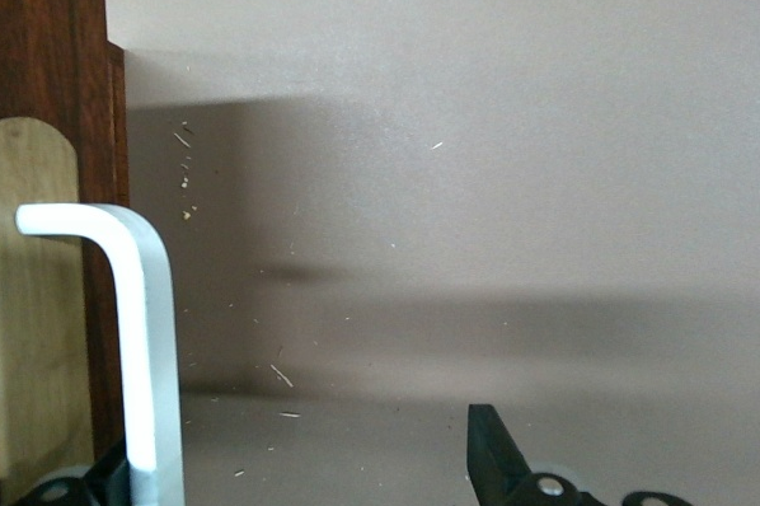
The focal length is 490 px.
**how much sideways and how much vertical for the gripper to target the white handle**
Slide 4.0 cm left and 6.3 cm up.

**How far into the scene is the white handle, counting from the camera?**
Roughly 11.1 cm from the viewpoint.

